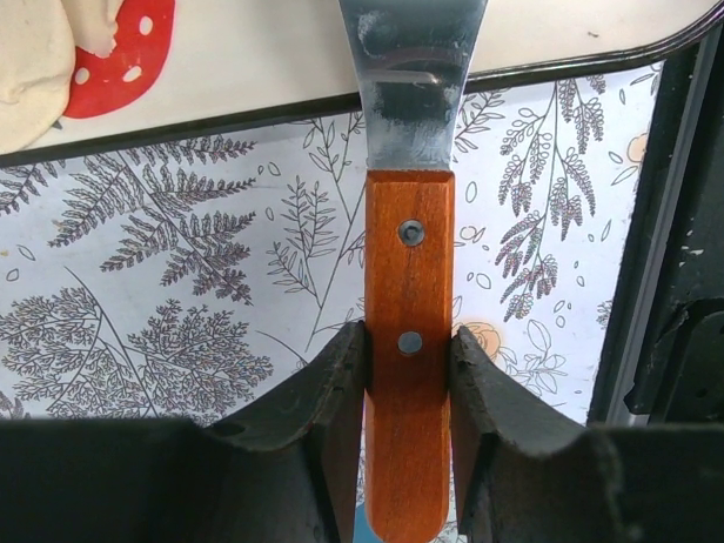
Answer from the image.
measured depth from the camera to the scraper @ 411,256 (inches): 5
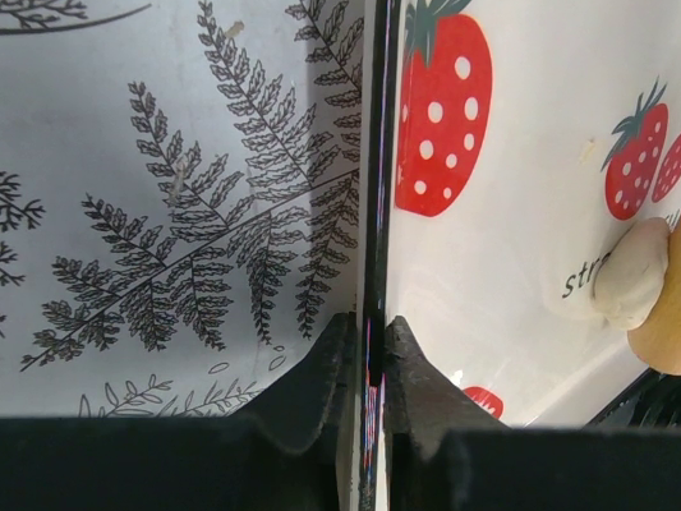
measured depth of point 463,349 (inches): 8
